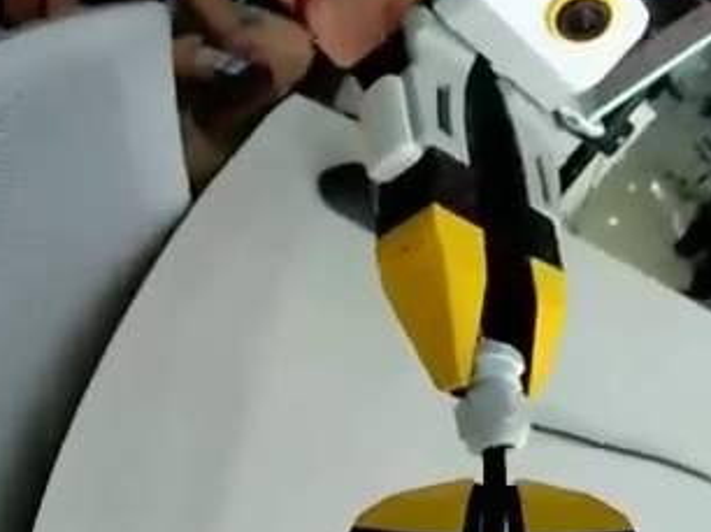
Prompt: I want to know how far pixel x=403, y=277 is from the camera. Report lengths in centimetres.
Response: 13.5 cm

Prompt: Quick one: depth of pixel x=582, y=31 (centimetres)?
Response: 15.5 cm

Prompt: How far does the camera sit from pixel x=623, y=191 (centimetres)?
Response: 305.2 cm

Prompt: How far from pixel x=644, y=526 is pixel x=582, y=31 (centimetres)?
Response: 41.2 cm

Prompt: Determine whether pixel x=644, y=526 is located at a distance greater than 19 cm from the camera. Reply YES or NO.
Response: YES

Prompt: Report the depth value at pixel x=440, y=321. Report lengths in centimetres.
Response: 12.6 cm

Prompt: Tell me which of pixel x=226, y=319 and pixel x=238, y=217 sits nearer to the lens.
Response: pixel x=226, y=319

